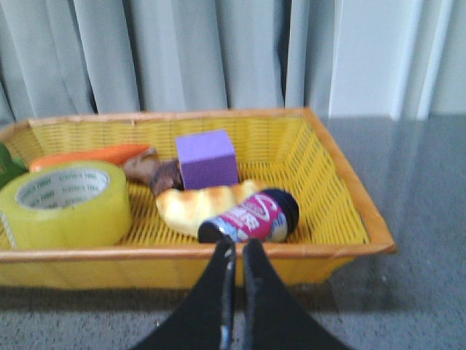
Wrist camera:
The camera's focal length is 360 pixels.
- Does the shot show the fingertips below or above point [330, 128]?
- below
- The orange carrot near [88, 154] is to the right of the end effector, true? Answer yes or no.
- no
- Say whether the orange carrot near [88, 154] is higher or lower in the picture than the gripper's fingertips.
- higher
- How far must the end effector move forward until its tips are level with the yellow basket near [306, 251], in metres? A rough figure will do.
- 0.08 m
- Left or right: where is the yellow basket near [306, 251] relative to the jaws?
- right
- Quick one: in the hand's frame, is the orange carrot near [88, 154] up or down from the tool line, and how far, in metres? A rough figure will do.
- down: 0.07 m
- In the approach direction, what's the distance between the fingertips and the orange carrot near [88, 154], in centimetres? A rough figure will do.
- 31 cm
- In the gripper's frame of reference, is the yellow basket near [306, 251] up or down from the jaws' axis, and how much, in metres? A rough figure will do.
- down: 0.05 m
